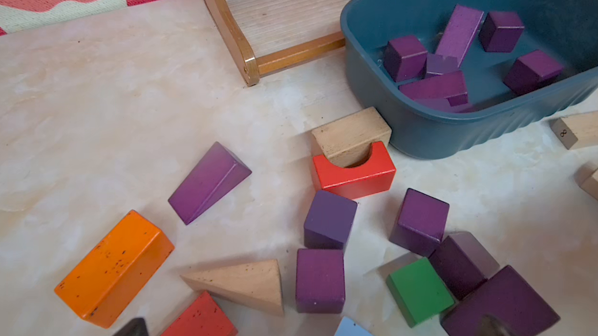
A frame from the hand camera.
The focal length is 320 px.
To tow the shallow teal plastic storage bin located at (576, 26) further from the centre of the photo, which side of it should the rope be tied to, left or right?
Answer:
right
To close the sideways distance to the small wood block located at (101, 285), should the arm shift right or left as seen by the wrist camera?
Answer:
left
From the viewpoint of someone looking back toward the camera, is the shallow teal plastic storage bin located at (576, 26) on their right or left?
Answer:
left
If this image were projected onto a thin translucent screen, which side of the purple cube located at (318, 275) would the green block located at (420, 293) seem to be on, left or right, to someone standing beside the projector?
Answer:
right
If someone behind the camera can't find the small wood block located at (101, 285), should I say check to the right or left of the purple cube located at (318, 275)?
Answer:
left
